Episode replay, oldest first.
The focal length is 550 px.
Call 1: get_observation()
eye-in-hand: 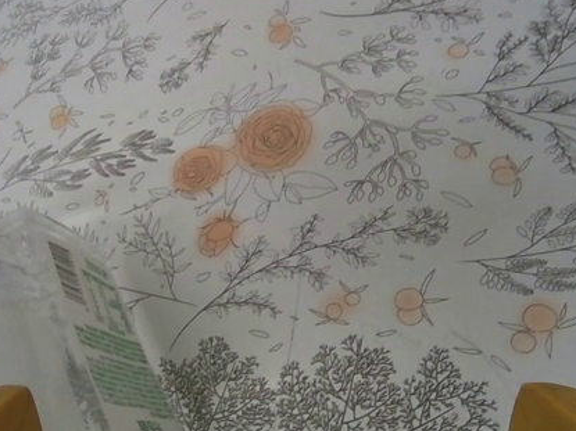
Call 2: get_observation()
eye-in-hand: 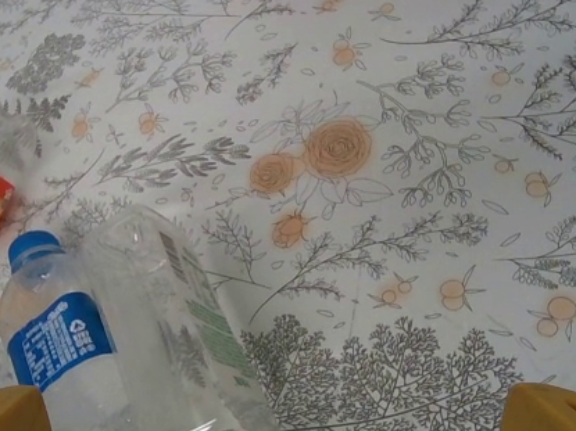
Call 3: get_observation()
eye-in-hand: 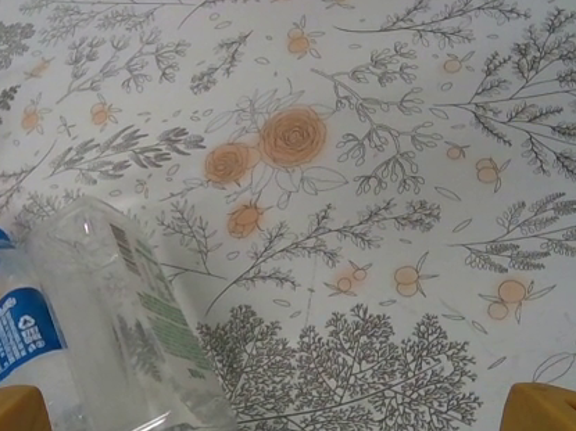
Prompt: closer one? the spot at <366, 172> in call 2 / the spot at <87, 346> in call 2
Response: Between the spot at <366, 172> in call 2 and the spot at <87, 346> in call 2, the one that comes first in depth is the spot at <87, 346> in call 2.

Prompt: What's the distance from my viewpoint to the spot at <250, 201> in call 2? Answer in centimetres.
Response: The spot at <250, 201> in call 2 appears at a camera distance of 32.1 centimetres.

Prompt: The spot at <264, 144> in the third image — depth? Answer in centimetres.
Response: The spot at <264, 144> in the third image appears at a camera distance of 31.7 centimetres.

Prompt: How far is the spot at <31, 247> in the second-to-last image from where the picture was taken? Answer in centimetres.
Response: From where the picture was taken, the spot at <31, 247> in the second-to-last image is about 31.1 centimetres away.

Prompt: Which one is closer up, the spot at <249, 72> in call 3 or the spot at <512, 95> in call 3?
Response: Weighing the spot at <249, 72> in call 3 against the spot at <512, 95> in call 3 for camera distance, the nearer is the spot at <512, 95> in call 3.

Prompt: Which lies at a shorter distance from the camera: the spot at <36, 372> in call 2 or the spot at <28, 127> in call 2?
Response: Between the spot at <36, 372> in call 2 and the spot at <28, 127> in call 2, the lens is nearest to the spot at <36, 372> in call 2.

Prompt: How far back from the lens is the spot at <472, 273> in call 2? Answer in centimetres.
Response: The spot at <472, 273> in call 2 appears at a camera distance of 26.6 centimetres.

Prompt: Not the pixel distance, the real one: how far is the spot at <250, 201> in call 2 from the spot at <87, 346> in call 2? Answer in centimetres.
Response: The Euclidean distance from the spot at <250, 201> in call 2 to the spot at <87, 346> in call 2 measures 12.2 centimetres.

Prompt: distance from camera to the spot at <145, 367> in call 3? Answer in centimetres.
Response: The camera's distance to the spot at <145, 367> in call 3 comes out to 22.4 centimetres.

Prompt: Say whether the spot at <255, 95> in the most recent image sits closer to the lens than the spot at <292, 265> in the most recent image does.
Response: no

